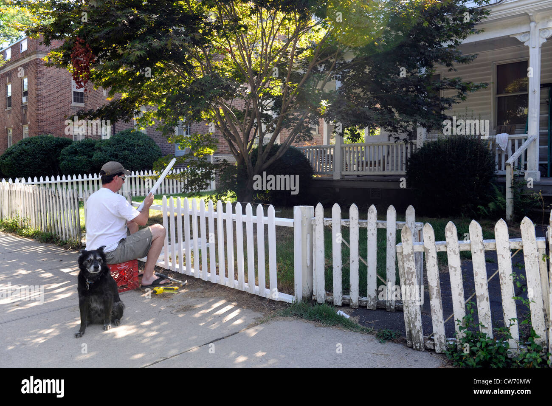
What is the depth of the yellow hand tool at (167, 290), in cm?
527.3
